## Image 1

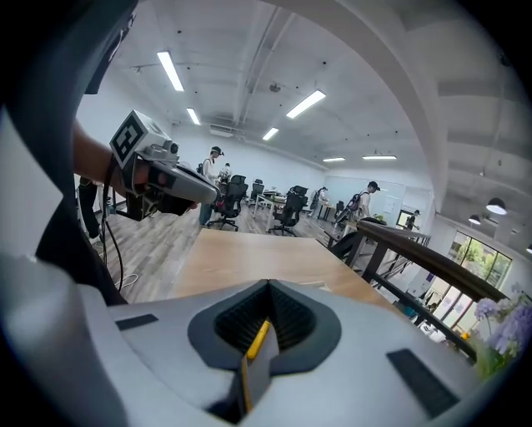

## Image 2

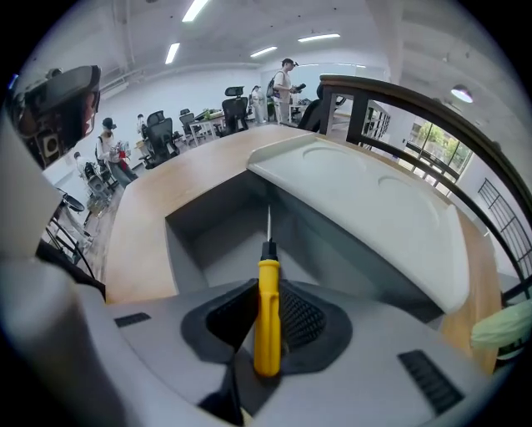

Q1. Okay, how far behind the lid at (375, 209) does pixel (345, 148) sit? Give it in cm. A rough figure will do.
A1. 8 cm

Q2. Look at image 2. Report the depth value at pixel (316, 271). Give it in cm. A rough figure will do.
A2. 12 cm

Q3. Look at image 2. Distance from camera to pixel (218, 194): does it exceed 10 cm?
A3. yes

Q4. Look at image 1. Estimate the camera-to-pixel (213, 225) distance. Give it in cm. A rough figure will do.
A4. 273 cm

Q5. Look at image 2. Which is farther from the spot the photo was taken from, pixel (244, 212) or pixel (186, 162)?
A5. pixel (186, 162)

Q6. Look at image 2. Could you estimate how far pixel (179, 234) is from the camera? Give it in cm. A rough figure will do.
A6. 13 cm

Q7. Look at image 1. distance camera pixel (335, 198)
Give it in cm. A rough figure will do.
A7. 553 cm

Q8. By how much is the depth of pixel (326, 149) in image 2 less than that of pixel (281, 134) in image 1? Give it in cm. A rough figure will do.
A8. 491 cm

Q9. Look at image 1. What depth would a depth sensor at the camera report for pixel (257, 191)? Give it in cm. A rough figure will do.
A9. 500 cm

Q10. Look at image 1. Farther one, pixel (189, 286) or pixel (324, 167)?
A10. pixel (324, 167)

